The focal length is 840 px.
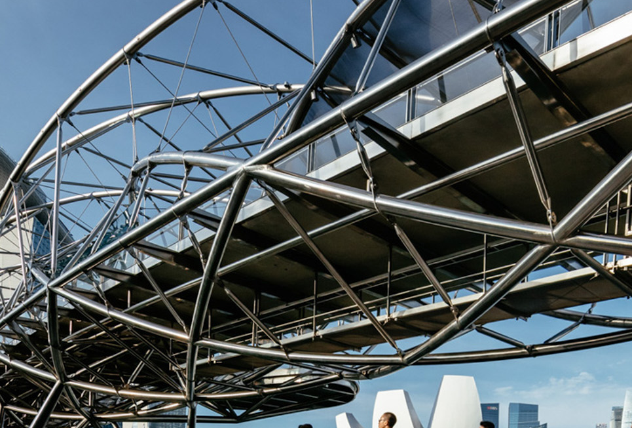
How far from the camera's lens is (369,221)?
18.7 m

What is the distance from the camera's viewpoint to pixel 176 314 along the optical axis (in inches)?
937

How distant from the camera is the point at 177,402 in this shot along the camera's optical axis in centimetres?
4011

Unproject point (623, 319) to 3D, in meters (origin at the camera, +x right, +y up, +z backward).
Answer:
(8.06, -2.75, -21.38)

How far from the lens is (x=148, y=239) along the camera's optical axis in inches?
961

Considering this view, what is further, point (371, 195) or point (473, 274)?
point (473, 274)

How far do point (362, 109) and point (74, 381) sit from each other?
24.8m

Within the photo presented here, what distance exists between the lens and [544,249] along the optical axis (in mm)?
13577

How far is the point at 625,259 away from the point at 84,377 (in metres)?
30.8

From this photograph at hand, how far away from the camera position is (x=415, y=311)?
21539mm

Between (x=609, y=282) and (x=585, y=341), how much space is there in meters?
4.49

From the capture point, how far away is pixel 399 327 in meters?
24.6

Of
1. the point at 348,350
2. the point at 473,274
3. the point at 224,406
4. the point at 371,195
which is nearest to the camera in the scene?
the point at 371,195

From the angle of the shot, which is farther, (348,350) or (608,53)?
(348,350)

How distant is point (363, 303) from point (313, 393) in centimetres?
2774

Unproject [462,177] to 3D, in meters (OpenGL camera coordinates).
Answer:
(2.43, 0.61, -13.92)

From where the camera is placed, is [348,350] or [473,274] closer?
[473,274]

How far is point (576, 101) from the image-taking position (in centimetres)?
1307

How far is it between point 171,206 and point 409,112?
7011 millimetres

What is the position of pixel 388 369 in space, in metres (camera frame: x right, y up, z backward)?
(2.17, -4.65, -24.83)

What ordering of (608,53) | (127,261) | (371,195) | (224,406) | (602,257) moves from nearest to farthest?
(608,53), (371,195), (602,257), (127,261), (224,406)

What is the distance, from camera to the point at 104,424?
55.5m

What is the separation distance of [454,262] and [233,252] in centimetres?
617
